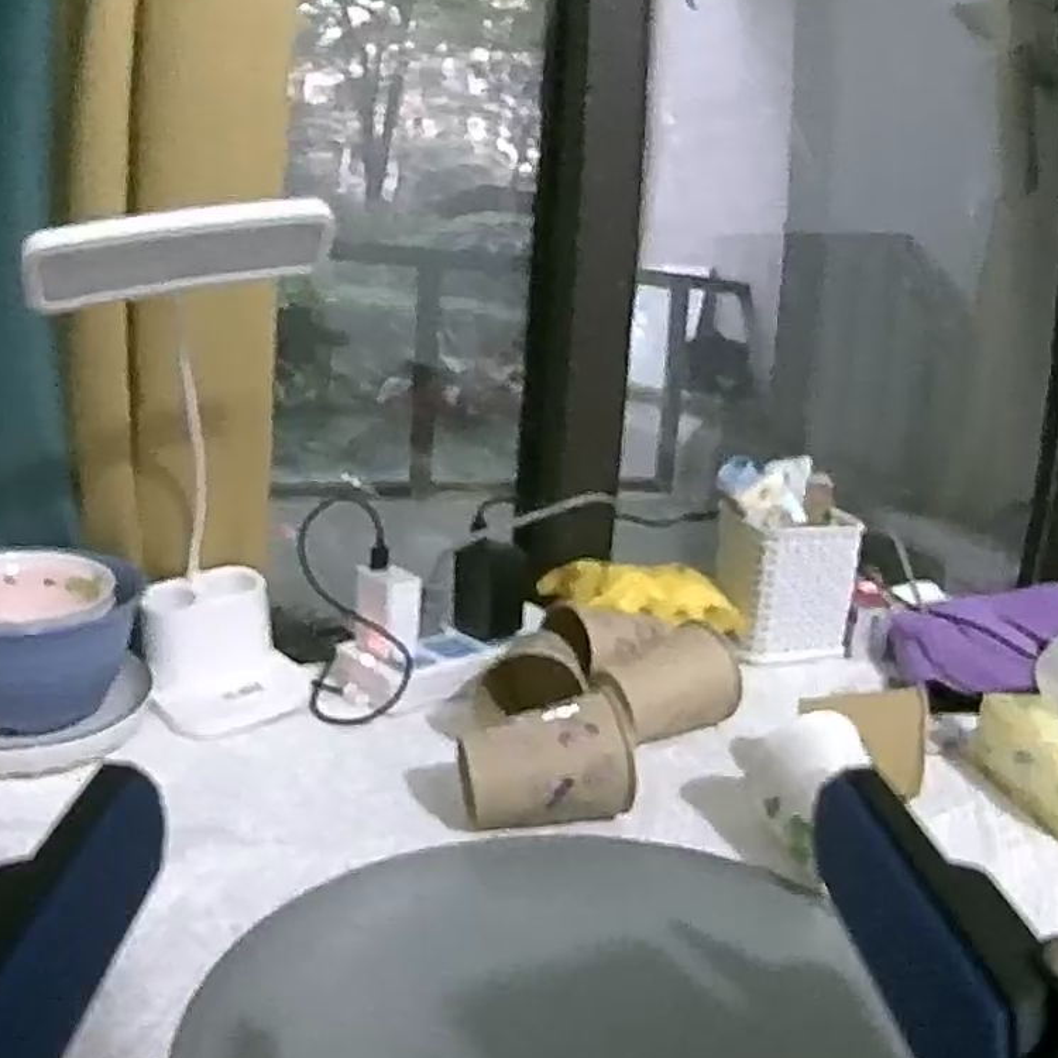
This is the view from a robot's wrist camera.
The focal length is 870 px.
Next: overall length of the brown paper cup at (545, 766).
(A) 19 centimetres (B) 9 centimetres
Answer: B
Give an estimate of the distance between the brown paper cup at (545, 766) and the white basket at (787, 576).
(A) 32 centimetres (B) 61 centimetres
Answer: A
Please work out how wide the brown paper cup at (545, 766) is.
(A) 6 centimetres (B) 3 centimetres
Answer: A
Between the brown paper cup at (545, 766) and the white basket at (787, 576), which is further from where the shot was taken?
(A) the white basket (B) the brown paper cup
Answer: A
